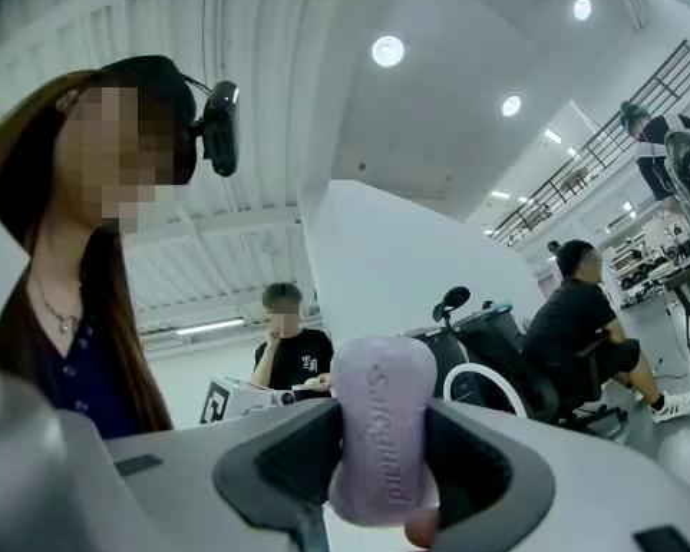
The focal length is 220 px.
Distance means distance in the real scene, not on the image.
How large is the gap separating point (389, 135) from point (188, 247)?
14.312 feet

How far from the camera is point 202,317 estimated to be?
337.4cm

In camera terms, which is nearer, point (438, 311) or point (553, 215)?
point (438, 311)

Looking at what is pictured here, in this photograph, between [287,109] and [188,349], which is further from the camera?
[188,349]

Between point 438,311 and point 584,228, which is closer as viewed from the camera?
point 438,311

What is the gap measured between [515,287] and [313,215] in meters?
3.149

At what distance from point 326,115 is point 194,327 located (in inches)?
144.36

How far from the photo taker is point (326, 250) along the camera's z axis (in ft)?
4.831

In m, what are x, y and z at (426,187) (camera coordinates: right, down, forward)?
(2.272, -2.625, 5.809)

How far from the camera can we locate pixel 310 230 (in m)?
1.537

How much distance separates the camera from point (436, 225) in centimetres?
297.9

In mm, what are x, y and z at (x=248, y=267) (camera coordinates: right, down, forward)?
(-1293, -127, 2902)

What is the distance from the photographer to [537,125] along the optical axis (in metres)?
3.656

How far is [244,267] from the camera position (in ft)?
9.427

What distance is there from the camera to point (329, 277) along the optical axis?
1.373m

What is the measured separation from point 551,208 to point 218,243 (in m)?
6.842

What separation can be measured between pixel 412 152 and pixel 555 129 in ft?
12.545

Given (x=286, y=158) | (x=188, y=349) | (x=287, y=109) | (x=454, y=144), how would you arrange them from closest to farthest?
(x=287, y=109) < (x=286, y=158) < (x=188, y=349) < (x=454, y=144)

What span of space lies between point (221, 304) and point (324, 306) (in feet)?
8.871

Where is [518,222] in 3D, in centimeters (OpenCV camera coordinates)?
(475.3, -162.8, 485.6)

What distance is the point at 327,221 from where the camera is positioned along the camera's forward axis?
1604mm

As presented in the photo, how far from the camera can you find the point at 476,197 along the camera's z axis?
224.94 inches

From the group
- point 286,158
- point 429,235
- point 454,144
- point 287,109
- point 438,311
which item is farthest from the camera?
point 454,144
